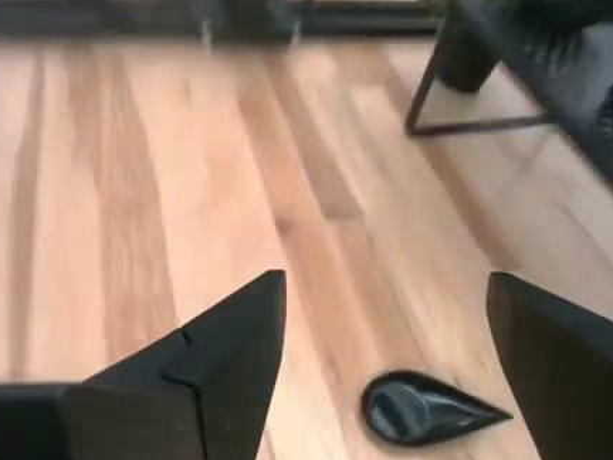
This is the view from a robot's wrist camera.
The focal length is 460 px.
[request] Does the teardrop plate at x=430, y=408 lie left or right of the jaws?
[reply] right
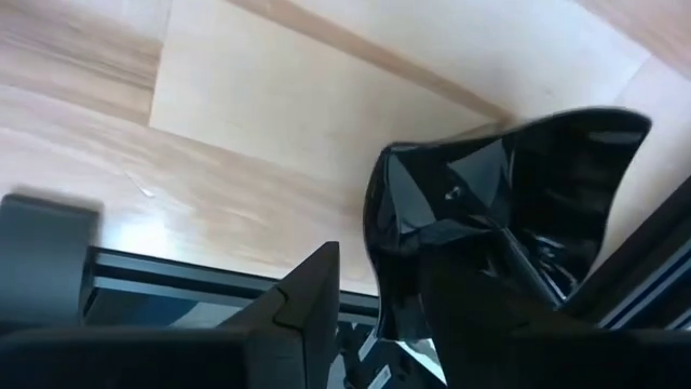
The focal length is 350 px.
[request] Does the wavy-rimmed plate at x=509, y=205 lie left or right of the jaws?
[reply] right
